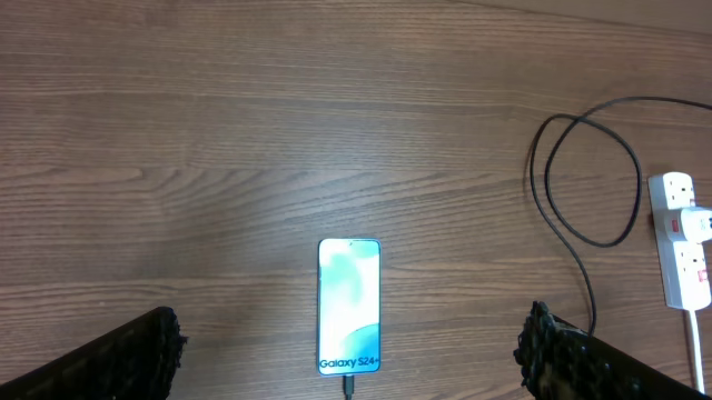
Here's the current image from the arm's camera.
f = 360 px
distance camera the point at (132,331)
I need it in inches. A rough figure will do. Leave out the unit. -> 3
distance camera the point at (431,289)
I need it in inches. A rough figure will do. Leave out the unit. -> 18
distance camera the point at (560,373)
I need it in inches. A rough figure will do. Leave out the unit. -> 3
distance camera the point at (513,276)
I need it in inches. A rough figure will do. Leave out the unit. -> 20
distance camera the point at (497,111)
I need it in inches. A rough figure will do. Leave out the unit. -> 21
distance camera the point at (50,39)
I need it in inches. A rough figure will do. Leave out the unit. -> 16
